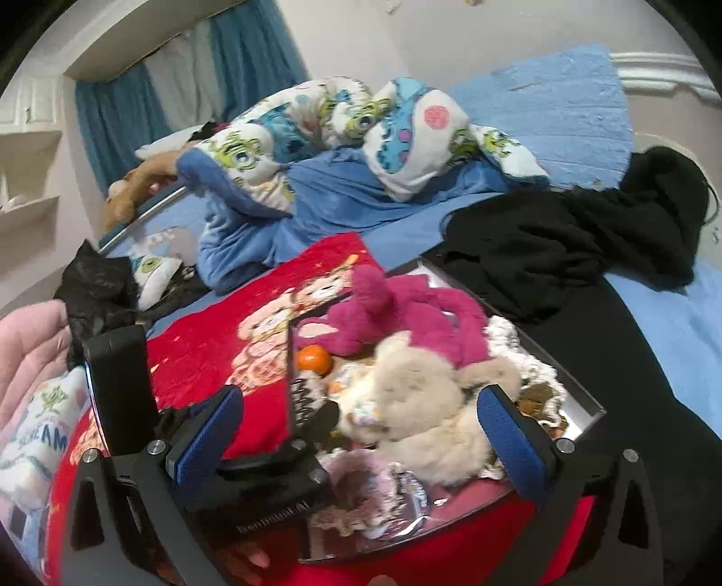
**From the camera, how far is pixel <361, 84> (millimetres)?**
Around 889 mm.

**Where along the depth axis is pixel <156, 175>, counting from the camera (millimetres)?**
About 1019 mm.

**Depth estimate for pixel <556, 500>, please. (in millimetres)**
It's 44 mm away.

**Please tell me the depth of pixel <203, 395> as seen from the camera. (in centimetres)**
It's about 38.4 cm away.

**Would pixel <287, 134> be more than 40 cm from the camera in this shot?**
Yes.

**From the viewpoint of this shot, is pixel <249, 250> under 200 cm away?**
Yes.

